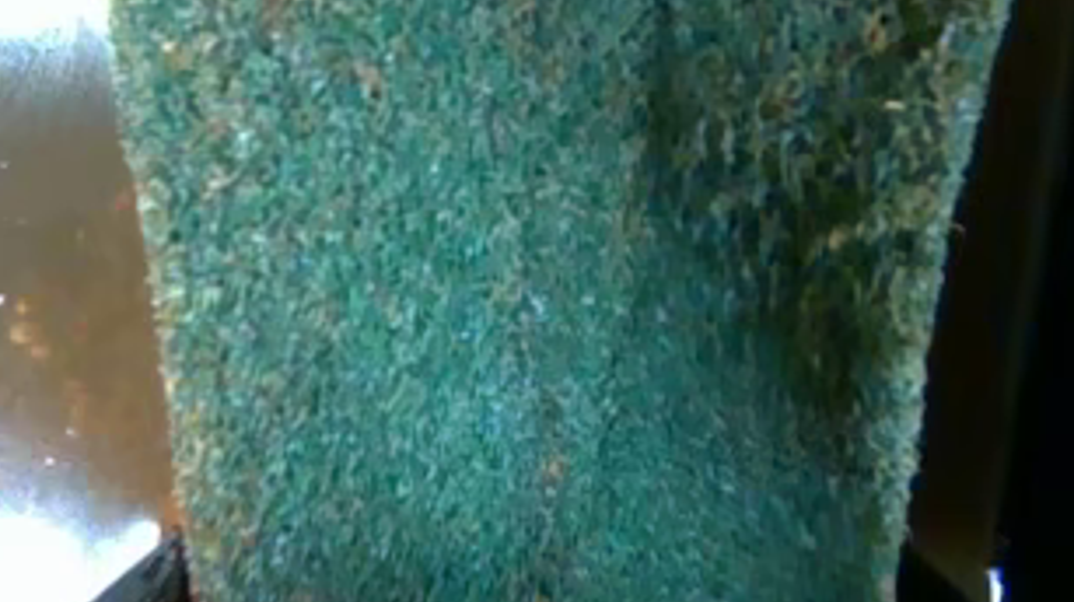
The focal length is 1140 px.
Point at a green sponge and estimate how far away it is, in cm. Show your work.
Position in the image: (554, 33)
Endpoints: (155, 288), (939, 288)
Apparent size = 939 - 155 = 784 px
Actual size: about 4.5 cm
Distance = focal length * actual size / apparent size = 1140 * 4.5 / 784 = 6.5 cm
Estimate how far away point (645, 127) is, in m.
0.065
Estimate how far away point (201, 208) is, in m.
0.064
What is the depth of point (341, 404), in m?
0.067
